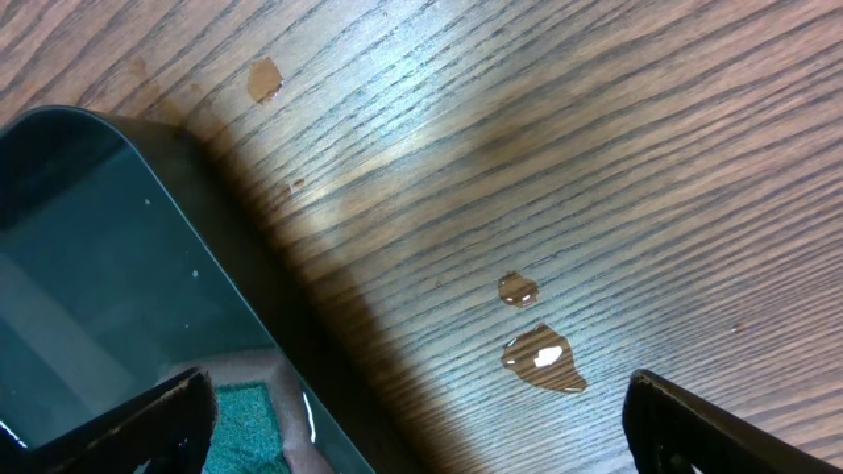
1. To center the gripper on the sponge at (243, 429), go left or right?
left
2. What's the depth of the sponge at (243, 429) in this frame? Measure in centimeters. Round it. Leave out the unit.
16
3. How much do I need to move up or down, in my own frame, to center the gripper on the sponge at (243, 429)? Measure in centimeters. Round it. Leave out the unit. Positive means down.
7
